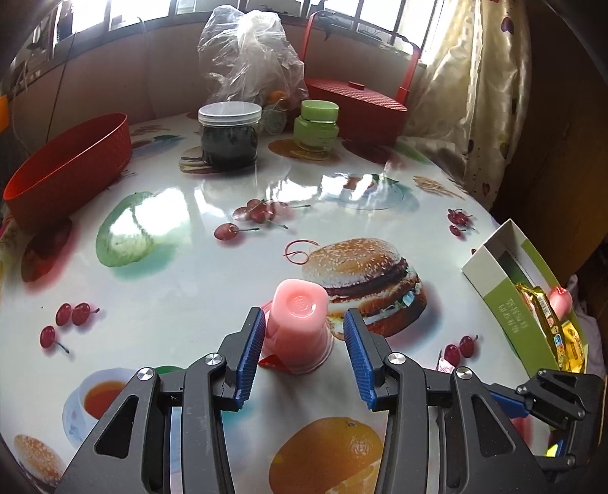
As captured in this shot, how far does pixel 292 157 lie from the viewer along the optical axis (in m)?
0.27

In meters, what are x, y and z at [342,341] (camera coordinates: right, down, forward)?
(0.025, 0.052, 0.133)

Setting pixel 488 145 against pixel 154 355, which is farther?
pixel 488 145

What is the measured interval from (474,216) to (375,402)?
321 mm

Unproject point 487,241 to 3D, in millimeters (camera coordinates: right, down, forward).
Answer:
(175, -13, 169)

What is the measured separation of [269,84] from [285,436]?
0.38 metres

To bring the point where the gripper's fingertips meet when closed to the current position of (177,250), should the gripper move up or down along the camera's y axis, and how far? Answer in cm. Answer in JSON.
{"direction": "up", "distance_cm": 3.8}

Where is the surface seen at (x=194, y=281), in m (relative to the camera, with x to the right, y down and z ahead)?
(-0.070, 0.017, 0.142)

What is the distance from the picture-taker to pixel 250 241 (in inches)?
6.72

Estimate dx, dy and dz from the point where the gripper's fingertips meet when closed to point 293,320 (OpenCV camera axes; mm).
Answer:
(-3, -7, -34)

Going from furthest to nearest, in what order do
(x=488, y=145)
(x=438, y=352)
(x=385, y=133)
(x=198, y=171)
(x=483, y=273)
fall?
1. (x=488, y=145)
2. (x=385, y=133)
3. (x=198, y=171)
4. (x=483, y=273)
5. (x=438, y=352)

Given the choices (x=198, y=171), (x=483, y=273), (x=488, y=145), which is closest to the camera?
(x=483, y=273)

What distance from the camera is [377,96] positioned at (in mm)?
340

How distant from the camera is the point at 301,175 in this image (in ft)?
0.79

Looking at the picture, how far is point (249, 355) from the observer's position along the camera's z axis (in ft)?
0.28

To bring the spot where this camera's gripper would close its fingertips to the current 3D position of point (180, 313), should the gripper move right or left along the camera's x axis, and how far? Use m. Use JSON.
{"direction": "left", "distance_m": 0.074}

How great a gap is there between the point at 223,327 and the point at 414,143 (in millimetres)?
676

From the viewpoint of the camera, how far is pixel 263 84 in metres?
0.27

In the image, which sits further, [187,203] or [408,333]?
[187,203]

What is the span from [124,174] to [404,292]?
1.033ft

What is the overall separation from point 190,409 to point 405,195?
0.931 ft

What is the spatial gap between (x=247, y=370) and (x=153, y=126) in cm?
42.0

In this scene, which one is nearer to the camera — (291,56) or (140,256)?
(140,256)

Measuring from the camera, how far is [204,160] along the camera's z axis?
9.20 inches

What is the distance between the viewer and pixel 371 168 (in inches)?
11.27

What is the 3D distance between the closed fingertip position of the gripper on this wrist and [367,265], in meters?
0.07

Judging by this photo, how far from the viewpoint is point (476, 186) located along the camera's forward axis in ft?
1.73
